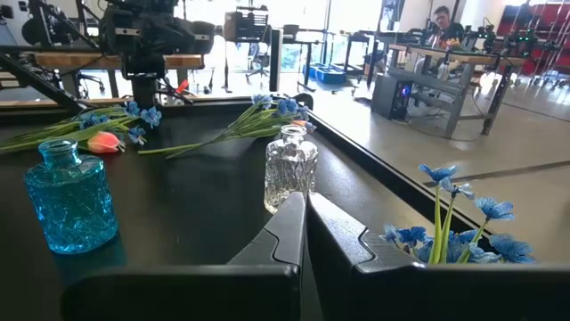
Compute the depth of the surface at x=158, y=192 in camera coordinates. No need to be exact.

40 cm, roughly.

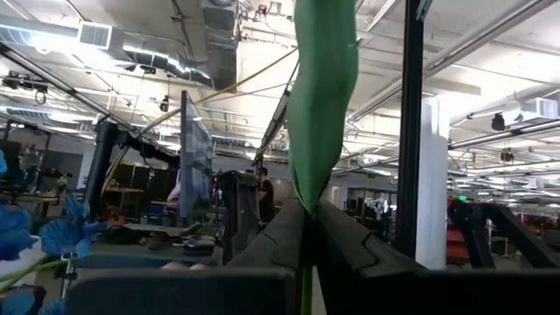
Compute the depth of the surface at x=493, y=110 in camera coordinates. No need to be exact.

396 cm, roughly.

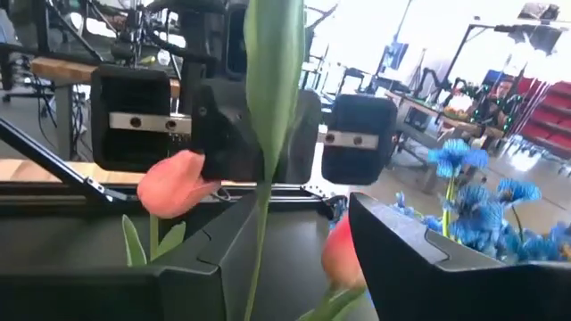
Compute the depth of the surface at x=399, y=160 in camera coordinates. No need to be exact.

359 cm, roughly.

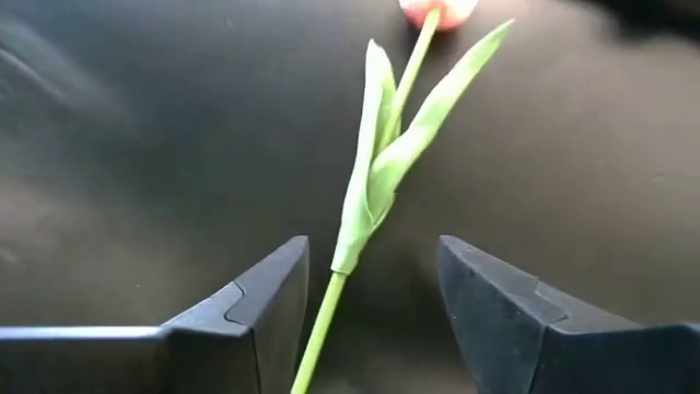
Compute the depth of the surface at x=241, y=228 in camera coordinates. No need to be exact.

14 cm, roughly.

